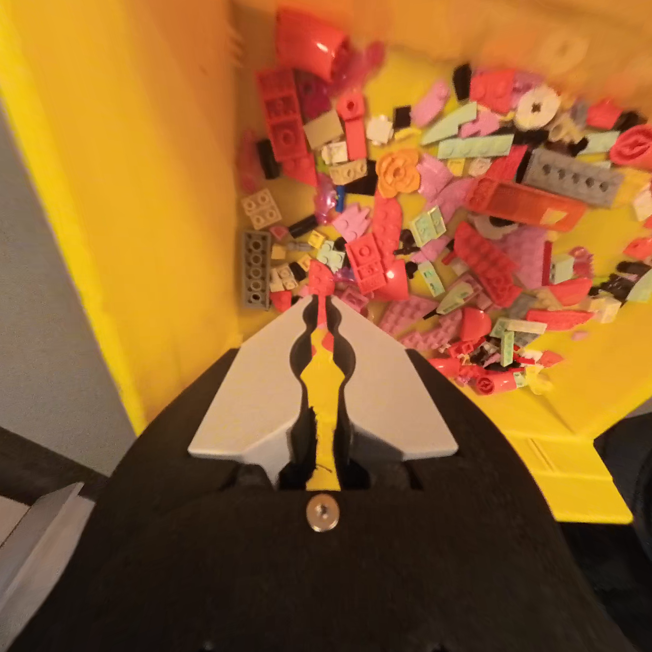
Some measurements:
Which is closest to the camera between pixel [66, 524] and pixel [585, 392]?
Answer:
Pixel [585, 392].
Which is closest to the camera between pixel [503, 462] and pixel [583, 482]?
Answer:
Pixel [503, 462].
Which is closest to the camera between pixel [632, 366] and pixel [585, 172]?
Answer:
Pixel [585, 172].
camera to pixel [148, 261] distance pls
(in cm)
Answer:
Roughly 8.2 centimeters.
What is the distance between pixel [585, 392] and pixel [66, 524], measured point to point? (in cm)
Answer:
Roughly 266.6 centimeters.
Any idea how far pixel [632, 366] is from pixel [148, 261]? (in cm)
Answer:
Roughly 28.3 centimeters.
